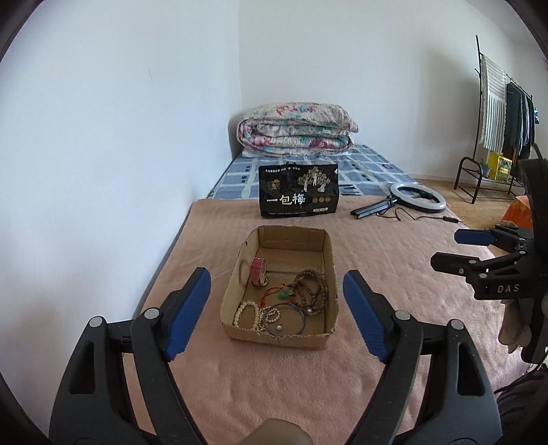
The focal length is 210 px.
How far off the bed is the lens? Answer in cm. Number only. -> 32.7
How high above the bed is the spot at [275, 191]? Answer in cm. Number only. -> 7.7
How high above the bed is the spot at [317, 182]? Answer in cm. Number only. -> 9.2
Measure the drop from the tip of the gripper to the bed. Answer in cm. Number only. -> 22.9
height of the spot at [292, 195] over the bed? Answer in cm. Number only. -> 6.2
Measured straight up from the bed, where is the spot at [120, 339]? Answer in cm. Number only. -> 25.0
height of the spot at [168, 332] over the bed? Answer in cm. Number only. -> 25.2
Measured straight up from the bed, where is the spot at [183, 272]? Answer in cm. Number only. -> 0.0
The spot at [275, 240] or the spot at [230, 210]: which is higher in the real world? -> spot at [275, 240]
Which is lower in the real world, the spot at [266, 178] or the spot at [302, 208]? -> spot at [302, 208]
